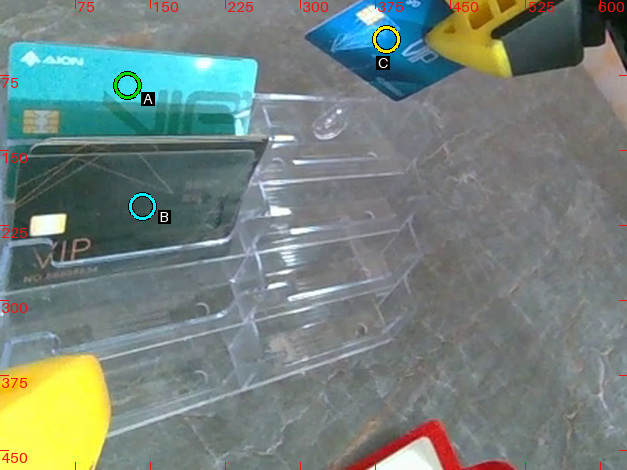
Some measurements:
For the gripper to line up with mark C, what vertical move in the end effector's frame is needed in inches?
Up 0.3 inches.
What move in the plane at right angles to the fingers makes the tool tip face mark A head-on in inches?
Left 3.9 inches and up 0.1 inches.
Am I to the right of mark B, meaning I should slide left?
Yes.
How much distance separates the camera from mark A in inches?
8.5 inches.
